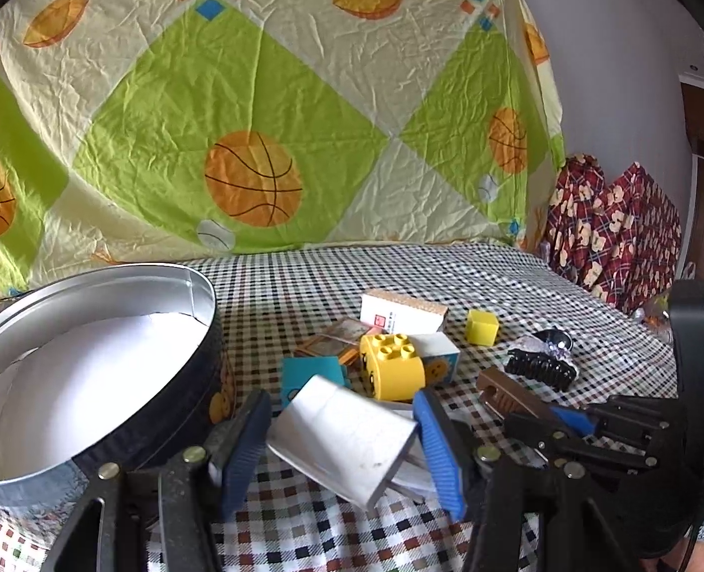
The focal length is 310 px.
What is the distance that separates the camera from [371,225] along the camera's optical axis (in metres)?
0.56

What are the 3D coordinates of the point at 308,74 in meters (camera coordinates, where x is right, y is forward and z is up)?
(-0.064, 0.404, 0.342)

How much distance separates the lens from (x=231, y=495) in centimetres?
6.3

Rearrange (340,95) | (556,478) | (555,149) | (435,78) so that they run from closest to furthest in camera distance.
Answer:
(556,478) → (340,95) → (435,78) → (555,149)

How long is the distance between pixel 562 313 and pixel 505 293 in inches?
3.81

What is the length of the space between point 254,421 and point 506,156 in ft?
2.37

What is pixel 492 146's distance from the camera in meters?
0.58

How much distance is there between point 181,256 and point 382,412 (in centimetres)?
47.9

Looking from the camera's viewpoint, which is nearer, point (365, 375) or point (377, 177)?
point (365, 375)

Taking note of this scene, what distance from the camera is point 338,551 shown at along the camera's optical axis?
100mm

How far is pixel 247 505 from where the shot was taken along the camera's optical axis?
0.12 m

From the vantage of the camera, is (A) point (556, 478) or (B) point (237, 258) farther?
(B) point (237, 258)

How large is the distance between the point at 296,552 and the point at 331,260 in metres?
0.43

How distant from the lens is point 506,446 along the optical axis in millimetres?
167

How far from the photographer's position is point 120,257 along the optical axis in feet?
1.35

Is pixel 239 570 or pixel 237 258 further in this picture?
pixel 237 258

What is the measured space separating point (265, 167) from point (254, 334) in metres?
0.29

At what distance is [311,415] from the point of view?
0.348 ft

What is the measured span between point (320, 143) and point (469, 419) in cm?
44.2

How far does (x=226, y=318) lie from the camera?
1.004 ft

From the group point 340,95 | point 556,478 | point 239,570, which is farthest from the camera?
point 340,95

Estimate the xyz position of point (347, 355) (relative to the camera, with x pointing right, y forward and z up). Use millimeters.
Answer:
(-3, 234, -54)

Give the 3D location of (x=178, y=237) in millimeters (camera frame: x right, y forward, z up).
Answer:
(-285, 447, 87)
